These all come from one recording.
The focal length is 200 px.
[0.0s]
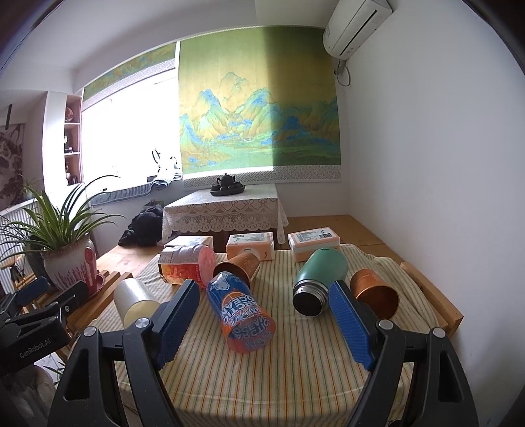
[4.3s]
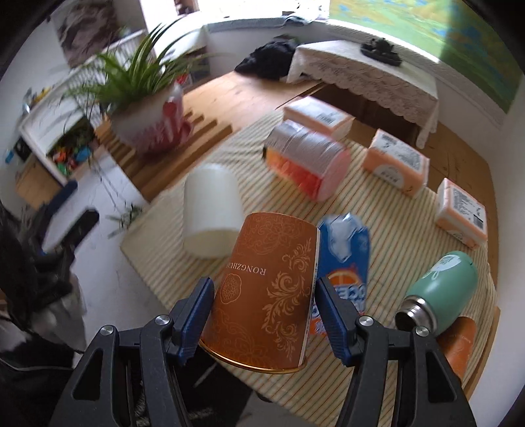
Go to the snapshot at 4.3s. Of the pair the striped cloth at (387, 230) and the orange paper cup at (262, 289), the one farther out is the striped cloth.
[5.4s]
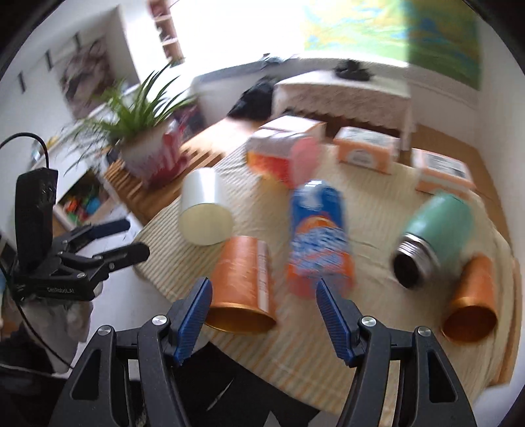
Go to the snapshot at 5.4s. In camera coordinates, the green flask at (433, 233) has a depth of 15cm.
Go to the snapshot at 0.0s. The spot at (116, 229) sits 197cm from the camera.
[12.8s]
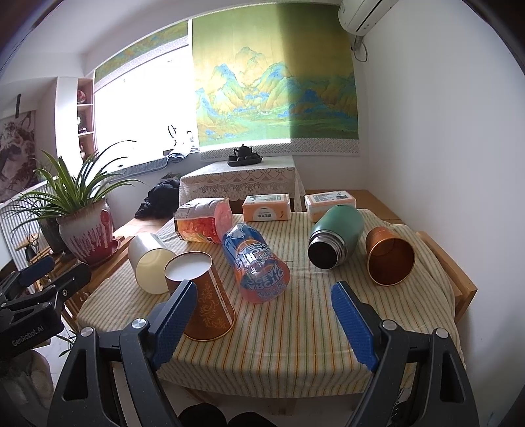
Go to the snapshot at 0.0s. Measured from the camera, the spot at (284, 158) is 171cm away.
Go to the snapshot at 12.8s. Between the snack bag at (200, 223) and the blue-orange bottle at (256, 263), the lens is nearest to the blue-orange bottle.
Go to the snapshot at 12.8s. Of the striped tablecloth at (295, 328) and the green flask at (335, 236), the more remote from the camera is the green flask.
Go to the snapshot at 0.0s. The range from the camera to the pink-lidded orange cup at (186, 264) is 34cm.
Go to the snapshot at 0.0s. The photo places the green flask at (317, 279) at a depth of 28cm.
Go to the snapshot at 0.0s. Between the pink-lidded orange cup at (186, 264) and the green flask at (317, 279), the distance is 23cm.
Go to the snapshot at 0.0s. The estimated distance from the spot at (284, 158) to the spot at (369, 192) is 79cm.
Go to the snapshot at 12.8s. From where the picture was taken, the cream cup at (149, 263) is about 25cm away.
